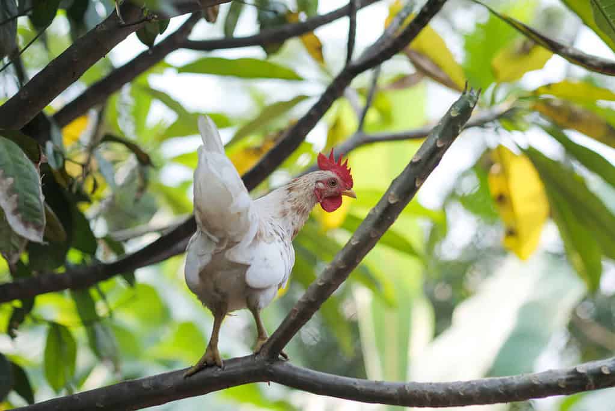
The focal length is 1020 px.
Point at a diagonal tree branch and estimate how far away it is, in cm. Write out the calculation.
Position in the image: (375, 222)
Opposite edges: (268, 355), (478, 91)
Size in the image = √((478 − 268)² + (355 − 91)²) = 337 px
True size ≈ 44.2 cm
Depth = focal length × true size ÷ size in the image = 1020 × 44.2 ÷ 337 = 133.8 cm
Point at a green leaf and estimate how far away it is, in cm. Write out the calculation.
Position in the image: (240, 68)
Opposite edges: (178, 67), (302, 78)
Size in the image = √((302 − 178)² + (78 − 67)²) = 124 px
True size ≈ 25.6 cm
Depth = focal length × true size ÷ size in the image = 1020 × 25.6 ÷ 124 = 210.6 cm
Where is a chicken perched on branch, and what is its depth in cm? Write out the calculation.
Position in the image: (247, 233)
Opposite edges: (187, 375), (320, 154)
Size in the image = √((320 − 187)² + (375 − 154)²) = 258 px
True size ≈ 35.8 cm
Depth = focal length × true size ÷ size in the image = 1020 × 35.8 ÷ 258 = 141.5 cm
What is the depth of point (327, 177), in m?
1.595
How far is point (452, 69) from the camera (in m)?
2.005
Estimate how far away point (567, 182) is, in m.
2.003
